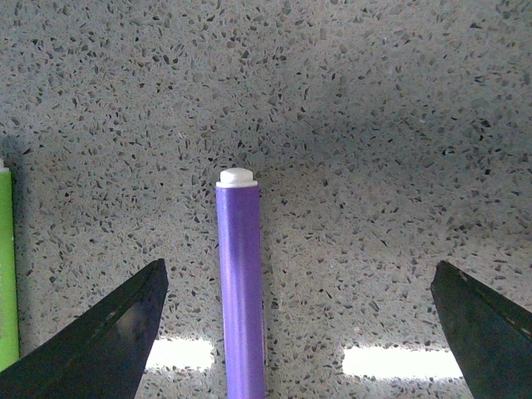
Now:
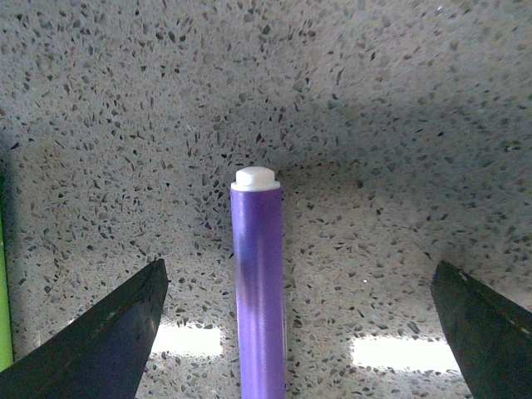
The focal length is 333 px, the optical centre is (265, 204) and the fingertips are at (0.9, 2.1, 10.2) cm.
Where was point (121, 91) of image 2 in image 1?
[122, 105]
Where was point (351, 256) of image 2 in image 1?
[319, 244]
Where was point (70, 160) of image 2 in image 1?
[76, 163]
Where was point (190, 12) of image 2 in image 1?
[182, 39]
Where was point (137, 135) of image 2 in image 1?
[135, 142]
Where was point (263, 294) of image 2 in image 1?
[244, 280]
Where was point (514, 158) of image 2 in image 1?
[449, 160]
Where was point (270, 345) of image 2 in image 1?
[251, 325]
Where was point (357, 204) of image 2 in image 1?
[324, 200]
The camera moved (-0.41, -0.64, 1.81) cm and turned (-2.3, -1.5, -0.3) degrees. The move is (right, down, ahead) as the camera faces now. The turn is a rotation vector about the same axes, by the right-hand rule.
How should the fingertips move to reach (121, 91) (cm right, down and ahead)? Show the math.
Match in image 1: (122, 105)
Lens distortion: small
Corrected for the turn = (122, 105) rotated by (2.3, 1.5, 0.3) degrees = (131, 91)
Disparity in x = 131 - 121 = 10 px
Pixels from centre = 131 - 265 = -134 px
Depth = (focal length · move right - pixels from centre · move ahead) / disparity = (333 · (-0.41) - (-134) · 1.81) / 10 = (-136.53 - (-242.54)) / 10 = 106.01 / 10 = 10.6 cm
Right of the camera = (x - centre x) · depth / focal length = (121 - 265) · 10.6 / 333 = -4.6 cm
Down from the camera = (y - centre y) · depth / focal length = (91 - 204) · 10.6 / 333 = -3.6 cm
Offset = (right, down, depth) - fingertips = (-4.6, -3.6, 10.6) - (0.9, 2.1, 10.2) = (-5.5, -5.7, 0.4) cm
Between the fingers? no
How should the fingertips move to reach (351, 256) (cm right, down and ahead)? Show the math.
Match in image 1: (319, 244)
Lens distortion: small
Corrected for the turn = (319, 244) rotated by (2.3, 1.5, 0.3) degrees = (328, 231)
Disparity in y = 231 - 256 = -25 px
Pixels from centre = 231 - 204 = 27 px
Depth = (focal length · move down - pixels from centre · move ahead) / disparity = (333 · (-0.64) - 27 · 1.81) / (-25) = (-213.12 - 48.87) / (-25) = -261.99 / (-25) = 10.5 cm
Right of the camera = (x - centre x) · depth / focal length = (351 - 265) · 10.5 / 333 = 2.7 cm
Down from the camera = (y - centre y) · depth / focal length = (256 - 204) · 10.5 / 333 = 1.6 cm
Offset = (right, down, depth) - fingertips = (2.7, 1.6, 10.5) - (0.9, 2.1, 10.2) = (1.8, -0.5, 0.3) cm
Between the fingers? maybe
